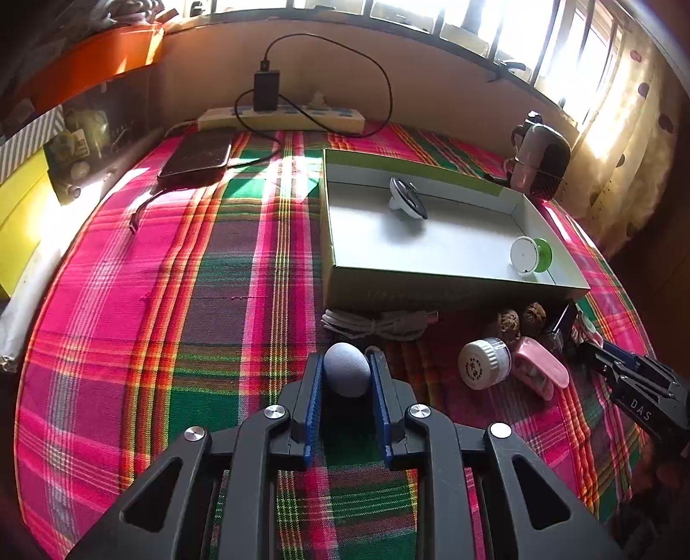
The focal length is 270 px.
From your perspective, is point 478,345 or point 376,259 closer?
point 478,345

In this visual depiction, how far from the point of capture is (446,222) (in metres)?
0.231

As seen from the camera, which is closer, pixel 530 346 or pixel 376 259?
pixel 530 346

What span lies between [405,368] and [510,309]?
7.7cm

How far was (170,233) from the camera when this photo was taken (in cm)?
17.1

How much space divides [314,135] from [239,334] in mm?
314

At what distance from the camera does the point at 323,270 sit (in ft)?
0.517

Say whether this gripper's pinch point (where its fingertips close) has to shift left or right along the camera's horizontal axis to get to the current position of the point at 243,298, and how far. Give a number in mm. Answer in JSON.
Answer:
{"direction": "left", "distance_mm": 60}

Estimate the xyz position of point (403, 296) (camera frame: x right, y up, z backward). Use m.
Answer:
(0.032, -0.002, -0.145)

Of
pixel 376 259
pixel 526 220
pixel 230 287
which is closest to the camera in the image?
pixel 230 287

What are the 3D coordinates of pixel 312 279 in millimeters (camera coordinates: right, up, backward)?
(-20, 8, -164)

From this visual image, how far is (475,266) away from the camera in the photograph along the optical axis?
0.654 ft

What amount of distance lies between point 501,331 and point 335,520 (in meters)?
0.132

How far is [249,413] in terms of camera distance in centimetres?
11.0

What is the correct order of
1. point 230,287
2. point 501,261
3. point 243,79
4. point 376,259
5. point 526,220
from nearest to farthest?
point 230,287
point 376,259
point 501,261
point 526,220
point 243,79

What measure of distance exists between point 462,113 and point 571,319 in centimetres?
50.8

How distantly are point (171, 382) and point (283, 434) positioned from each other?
7.9cm

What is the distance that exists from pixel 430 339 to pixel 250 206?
16.9 cm

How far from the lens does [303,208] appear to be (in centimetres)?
20.9

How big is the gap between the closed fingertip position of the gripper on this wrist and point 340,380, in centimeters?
2.4

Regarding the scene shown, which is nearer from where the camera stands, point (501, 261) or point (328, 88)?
point (501, 261)

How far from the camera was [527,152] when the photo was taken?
28.4 centimetres

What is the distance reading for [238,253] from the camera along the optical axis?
169mm

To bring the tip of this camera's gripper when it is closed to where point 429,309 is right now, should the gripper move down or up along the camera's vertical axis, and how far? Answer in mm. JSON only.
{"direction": "up", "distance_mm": 24}

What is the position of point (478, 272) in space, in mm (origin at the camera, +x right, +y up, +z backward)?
(108, 16, -196)

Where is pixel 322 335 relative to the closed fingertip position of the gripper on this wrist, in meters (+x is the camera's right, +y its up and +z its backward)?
(-0.012, 0.012, -0.011)

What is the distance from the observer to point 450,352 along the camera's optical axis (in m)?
0.147
